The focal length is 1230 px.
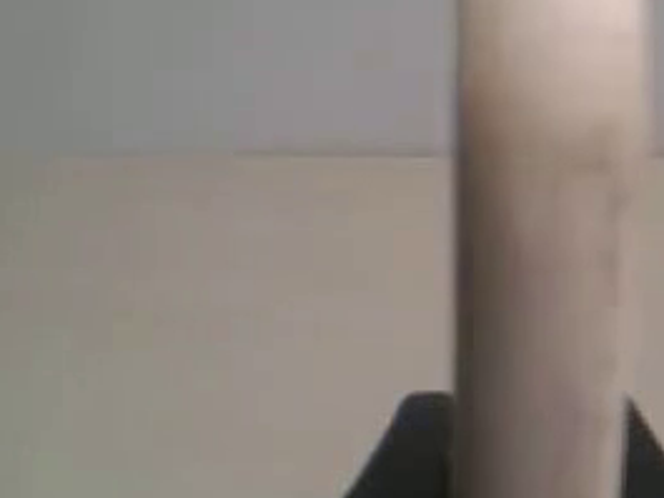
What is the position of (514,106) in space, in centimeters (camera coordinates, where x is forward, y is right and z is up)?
(6.9, 1.0, 0.8)

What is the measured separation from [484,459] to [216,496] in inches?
13.26

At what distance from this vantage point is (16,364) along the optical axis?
525mm

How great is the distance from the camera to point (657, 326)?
1.318 feet

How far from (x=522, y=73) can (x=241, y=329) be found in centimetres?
42.6

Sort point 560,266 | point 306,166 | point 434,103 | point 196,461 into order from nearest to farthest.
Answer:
point 560,266, point 196,461, point 434,103, point 306,166

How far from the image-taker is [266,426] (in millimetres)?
429

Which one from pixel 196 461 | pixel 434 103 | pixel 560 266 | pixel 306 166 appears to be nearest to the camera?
pixel 560 266

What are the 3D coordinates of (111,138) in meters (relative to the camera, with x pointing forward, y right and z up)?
(0.684, -0.117, 0.060)

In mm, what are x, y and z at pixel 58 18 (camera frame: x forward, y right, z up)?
(648, -137, 118)

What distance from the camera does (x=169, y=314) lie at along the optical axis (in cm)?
52.1

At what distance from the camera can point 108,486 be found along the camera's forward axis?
0.430m

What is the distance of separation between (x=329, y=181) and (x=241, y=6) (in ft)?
0.297

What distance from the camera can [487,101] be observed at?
6.9 centimetres

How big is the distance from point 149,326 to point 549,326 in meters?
0.451

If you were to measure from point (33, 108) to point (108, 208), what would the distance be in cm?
10.2

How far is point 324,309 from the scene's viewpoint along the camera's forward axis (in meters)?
0.482

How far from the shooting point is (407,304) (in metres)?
0.466

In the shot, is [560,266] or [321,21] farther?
[321,21]

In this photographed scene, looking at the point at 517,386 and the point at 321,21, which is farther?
the point at 321,21

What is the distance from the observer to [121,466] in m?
0.437

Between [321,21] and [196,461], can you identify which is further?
[321,21]
